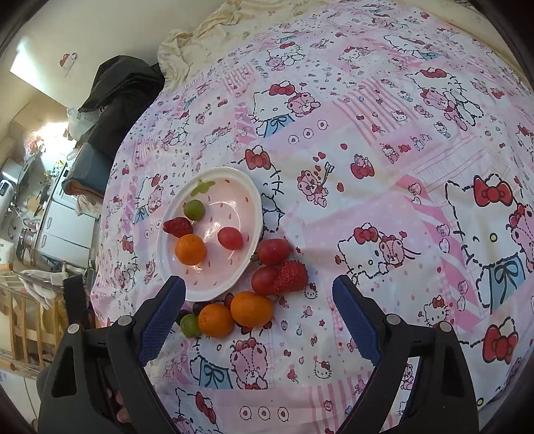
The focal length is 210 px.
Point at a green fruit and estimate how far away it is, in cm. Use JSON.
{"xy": [193, 210], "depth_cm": 31.0}
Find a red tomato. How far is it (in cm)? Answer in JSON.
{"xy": [230, 238], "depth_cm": 25.3}
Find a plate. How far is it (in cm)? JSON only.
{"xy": [229, 195], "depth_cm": 30.4}
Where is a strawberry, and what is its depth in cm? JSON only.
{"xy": [179, 226], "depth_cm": 30.1}
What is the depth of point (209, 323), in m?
0.209
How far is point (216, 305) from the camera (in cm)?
22.6
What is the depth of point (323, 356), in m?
0.150
